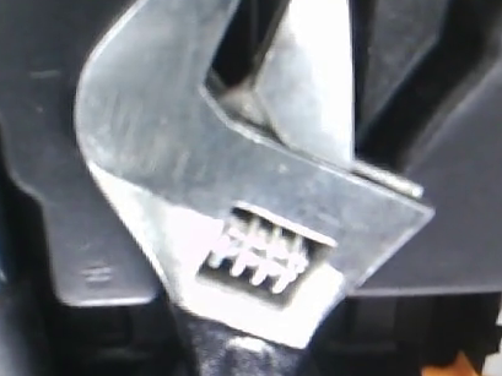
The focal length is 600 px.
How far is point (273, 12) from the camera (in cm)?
8.5
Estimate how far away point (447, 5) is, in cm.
8.8
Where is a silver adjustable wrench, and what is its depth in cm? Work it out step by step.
Pixel: (238, 185)
Edge pixels: (159, 275), (425, 206)
Span in the image = sqrt((425 - 159)^2 + (275 - 206)^2) = 275 px
Real span ≈ 4.2 cm
Depth = focal length * real span / span in the image = 600 * 4.2 / 275 = 9.2 cm
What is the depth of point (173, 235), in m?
0.09
